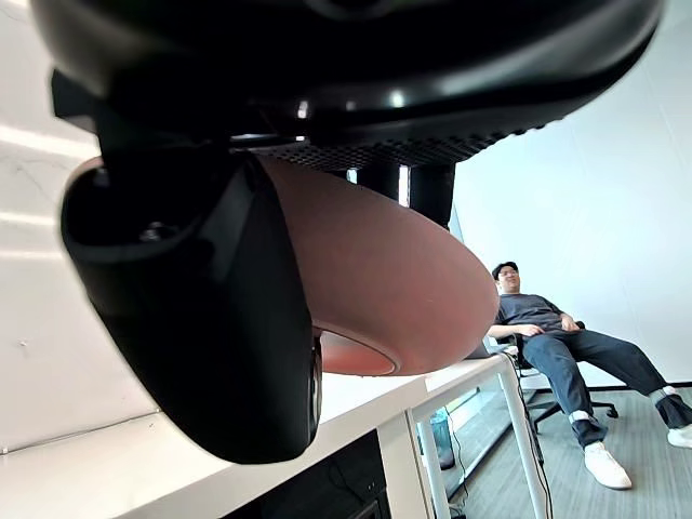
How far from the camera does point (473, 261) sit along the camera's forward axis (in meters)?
0.09

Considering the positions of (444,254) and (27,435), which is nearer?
(444,254)

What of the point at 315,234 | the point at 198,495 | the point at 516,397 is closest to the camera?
the point at 315,234

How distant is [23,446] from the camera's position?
54.7cm

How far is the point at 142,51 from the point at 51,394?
0.87m

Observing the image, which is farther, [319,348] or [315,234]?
[319,348]

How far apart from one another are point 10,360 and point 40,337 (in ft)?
0.20

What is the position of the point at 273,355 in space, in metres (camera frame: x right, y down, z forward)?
(-0.013, 0.015, 0.053)

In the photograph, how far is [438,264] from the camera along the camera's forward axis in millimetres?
83

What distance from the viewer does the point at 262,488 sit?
1.081 ft

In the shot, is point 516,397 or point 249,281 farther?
point 516,397

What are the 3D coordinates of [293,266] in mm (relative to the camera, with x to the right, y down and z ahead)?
(-12, 1, 64)

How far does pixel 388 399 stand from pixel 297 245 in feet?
1.64

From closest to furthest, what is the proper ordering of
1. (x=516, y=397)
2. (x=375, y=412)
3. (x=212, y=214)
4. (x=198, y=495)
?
1. (x=212, y=214)
2. (x=198, y=495)
3. (x=375, y=412)
4. (x=516, y=397)

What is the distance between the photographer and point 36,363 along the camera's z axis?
0.63 metres

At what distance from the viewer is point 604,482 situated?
146.1 centimetres

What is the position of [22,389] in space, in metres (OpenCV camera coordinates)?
(-0.626, 0.243, 0.607)

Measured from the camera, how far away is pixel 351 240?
7.3 centimetres

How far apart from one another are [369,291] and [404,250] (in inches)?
0.53

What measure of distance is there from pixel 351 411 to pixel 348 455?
0.246 ft

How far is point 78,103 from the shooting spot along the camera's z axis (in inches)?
1.89

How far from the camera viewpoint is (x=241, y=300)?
0.148ft
